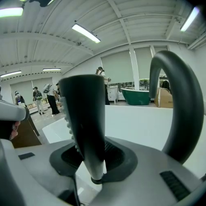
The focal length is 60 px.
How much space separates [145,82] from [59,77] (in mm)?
5653

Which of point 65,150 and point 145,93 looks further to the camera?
point 145,93

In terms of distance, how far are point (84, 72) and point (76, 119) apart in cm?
418.2

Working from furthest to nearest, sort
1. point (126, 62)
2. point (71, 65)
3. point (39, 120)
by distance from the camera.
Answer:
1. point (71, 65)
2. point (126, 62)
3. point (39, 120)

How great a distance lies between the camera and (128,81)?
111.40 inches

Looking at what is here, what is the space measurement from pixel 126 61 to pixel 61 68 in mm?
4211

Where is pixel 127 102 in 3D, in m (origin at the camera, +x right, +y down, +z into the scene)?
(1.099, -0.031, 2.735)

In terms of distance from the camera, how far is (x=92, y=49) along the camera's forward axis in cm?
243.4

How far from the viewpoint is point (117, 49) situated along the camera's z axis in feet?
7.964

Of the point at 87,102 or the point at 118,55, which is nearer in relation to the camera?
the point at 87,102

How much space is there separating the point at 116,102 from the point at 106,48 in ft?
8.686

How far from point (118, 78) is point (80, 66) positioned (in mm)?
2595

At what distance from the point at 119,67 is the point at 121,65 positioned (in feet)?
0.515

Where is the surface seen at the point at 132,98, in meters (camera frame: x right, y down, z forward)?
(1.096, -0.160, 2.173)

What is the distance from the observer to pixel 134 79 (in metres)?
2.569

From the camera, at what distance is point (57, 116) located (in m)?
2.020

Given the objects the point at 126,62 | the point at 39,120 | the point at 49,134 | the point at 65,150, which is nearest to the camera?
the point at 65,150

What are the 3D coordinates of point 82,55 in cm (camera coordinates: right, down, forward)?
(-103.8, -265.8, 279.9)

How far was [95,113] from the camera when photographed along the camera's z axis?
0.064 meters

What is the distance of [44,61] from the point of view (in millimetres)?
1975

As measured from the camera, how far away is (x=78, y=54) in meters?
2.608

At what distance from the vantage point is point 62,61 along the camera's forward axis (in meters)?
2.753
